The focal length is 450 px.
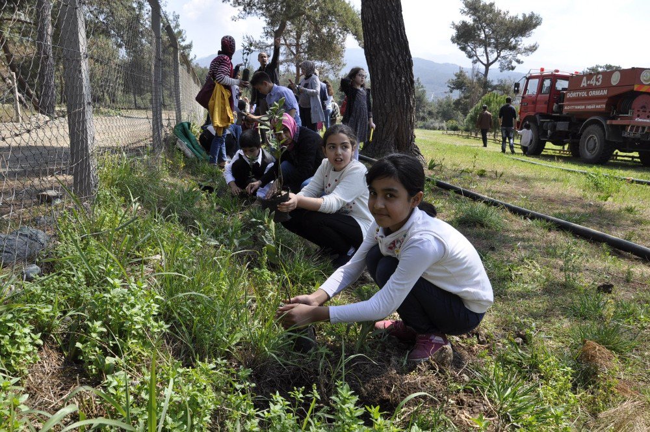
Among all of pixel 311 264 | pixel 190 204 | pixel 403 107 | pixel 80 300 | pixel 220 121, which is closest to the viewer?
pixel 80 300

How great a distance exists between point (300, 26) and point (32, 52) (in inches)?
1019

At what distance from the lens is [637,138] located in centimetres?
1008

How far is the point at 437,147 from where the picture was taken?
1268 centimetres

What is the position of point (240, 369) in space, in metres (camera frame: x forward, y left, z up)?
(1.87, 0.35, -0.64)

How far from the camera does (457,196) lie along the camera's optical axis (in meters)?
5.44

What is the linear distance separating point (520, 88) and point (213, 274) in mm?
14855

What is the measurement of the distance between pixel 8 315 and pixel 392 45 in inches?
236

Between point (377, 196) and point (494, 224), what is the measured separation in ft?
8.74

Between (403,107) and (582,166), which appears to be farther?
(582,166)

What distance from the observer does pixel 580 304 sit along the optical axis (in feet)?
8.98

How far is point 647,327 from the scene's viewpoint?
101 inches

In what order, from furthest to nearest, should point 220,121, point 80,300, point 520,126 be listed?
1. point 520,126
2. point 220,121
3. point 80,300

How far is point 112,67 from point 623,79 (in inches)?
428

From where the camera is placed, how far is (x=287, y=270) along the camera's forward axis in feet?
9.62

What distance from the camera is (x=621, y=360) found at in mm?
2289

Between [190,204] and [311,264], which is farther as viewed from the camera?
[190,204]

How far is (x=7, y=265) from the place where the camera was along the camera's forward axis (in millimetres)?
2088

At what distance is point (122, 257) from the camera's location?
217 cm

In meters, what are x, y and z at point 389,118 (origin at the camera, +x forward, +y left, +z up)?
(6.74, -0.97, 1.46)

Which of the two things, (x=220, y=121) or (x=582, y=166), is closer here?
(x=220, y=121)

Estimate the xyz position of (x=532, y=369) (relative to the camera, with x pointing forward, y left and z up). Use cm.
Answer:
(215, -100, -74)

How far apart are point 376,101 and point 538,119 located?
28.3 ft
